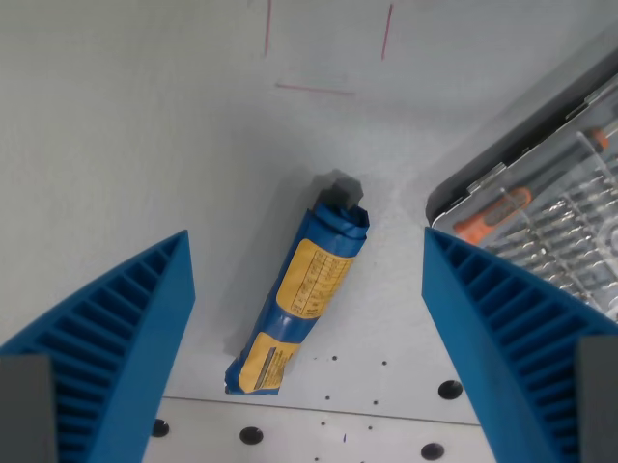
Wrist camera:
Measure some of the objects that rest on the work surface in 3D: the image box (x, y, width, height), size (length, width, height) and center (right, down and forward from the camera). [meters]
- blue yellow tube: [225, 204, 144, 191]; [0.149, 0.037, 0.034]; [-0.011, 0.044, 0.372] m

